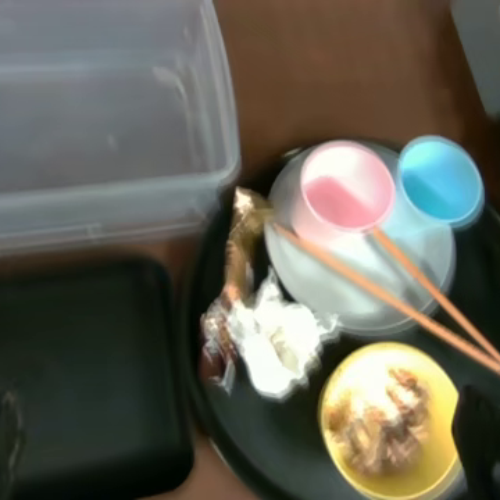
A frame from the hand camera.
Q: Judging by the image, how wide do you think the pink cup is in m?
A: ~0.079 m.
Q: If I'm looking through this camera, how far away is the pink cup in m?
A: ~0.397 m.
